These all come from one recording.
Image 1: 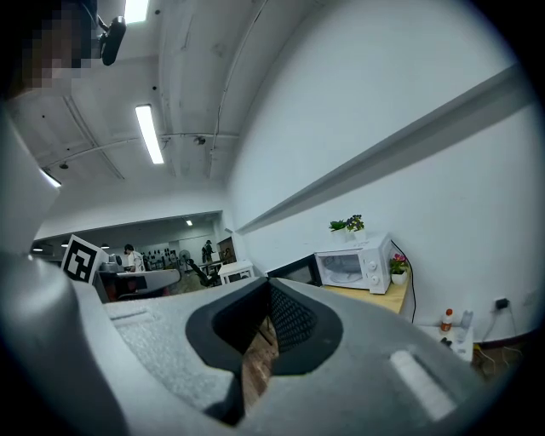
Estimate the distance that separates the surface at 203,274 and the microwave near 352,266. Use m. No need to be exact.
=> Estimated: 3.3 m.
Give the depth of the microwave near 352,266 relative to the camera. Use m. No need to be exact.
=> Around 0.8 m.
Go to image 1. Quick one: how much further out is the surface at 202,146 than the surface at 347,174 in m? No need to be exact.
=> 1.5 m farther.
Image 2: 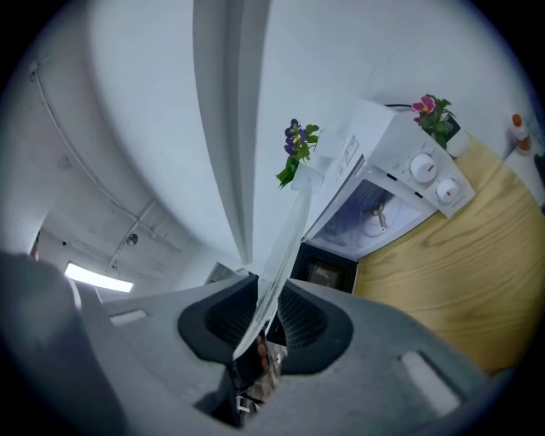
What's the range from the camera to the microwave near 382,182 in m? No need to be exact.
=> Roughly 0.2 m.
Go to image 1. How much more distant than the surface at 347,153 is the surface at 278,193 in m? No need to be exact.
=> 0.7 m, approximately.
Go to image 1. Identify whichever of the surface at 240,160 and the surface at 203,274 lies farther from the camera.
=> The surface at 203,274 is more distant.
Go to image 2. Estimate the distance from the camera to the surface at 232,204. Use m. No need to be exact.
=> The depth is 1.0 m.
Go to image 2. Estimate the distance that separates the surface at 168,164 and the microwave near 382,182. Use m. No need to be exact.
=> Close to 1.1 m.
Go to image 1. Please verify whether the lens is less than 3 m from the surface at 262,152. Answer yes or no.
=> Yes.
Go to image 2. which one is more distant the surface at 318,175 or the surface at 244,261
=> The surface at 244,261 is the more distant one.
